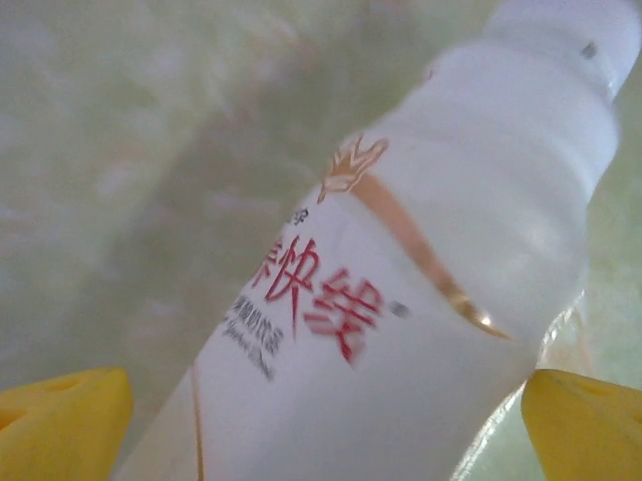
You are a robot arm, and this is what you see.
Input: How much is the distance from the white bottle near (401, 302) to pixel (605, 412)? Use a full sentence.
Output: The 3D distance between the white bottle near (401, 302) and pixel (605, 412) comes to 1.6 inches.
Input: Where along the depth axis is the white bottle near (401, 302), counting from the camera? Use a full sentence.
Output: The picture puts the white bottle near (401, 302) at a depth of 2.7 inches.
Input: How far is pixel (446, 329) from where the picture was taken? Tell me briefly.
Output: The distance between the lens and pixel (446, 329) is 2.7 inches.
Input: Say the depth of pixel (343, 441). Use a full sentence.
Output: From where the picture was taken, pixel (343, 441) is about 2.6 inches away.
